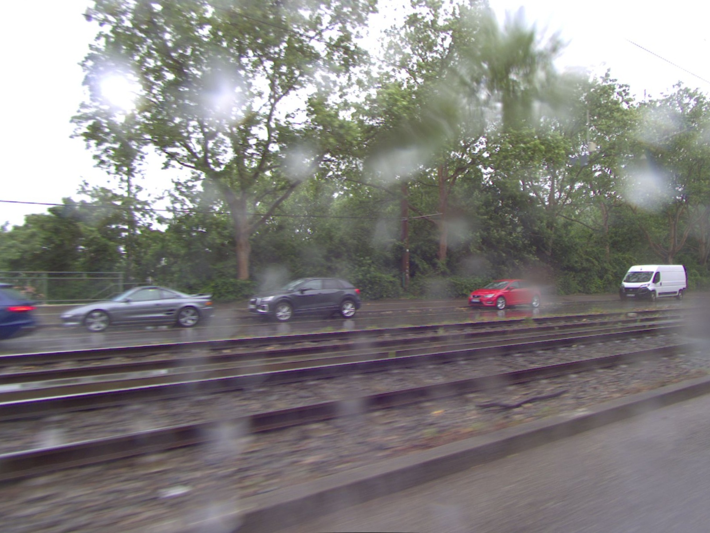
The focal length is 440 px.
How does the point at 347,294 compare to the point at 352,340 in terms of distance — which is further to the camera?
the point at 347,294

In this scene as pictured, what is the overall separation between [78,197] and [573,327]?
23003mm

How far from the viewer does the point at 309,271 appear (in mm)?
22606

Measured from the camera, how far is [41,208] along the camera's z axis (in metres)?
18.1

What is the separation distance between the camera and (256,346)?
27.6ft

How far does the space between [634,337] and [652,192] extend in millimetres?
30779

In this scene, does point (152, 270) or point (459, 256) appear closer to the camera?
point (152, 270)

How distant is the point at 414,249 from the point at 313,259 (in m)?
8.36

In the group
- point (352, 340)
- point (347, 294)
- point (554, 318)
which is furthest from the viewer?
point (347, 294)

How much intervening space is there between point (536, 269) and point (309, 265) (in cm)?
1809

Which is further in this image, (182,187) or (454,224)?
(454,224)

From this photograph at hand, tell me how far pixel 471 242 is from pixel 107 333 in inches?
847

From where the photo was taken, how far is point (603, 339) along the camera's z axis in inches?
365

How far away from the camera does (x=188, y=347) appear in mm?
7889

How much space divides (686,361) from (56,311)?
1206 centimetres

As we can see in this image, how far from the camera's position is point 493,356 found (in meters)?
7.37

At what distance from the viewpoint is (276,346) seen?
27.1ft

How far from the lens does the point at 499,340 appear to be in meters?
8.56

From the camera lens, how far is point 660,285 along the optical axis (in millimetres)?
29478

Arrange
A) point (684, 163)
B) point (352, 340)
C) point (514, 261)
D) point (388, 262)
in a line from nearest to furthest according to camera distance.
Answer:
1. point (352, 340)
2. point (388, 262)
3. point (514, 261)
4. point (684, 163)

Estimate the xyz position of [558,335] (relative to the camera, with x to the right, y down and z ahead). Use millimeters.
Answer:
(4483, 1448, 9444)

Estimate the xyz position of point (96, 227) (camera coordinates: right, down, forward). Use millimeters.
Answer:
(-13036, -1896, 22663)

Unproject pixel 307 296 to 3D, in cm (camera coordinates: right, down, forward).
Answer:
(-168, 103, 1566)
